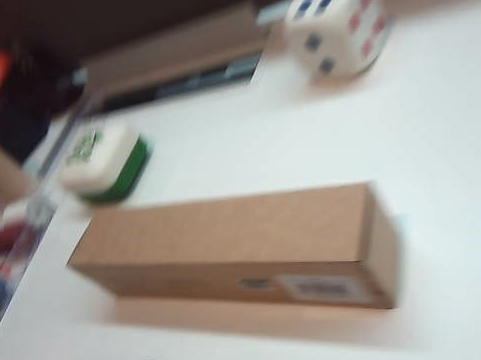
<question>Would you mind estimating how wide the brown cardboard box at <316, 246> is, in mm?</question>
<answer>Around 86 mm, I'd say.</answer>
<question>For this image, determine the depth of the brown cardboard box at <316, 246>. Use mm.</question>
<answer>The depth is 301 mm.</answer>
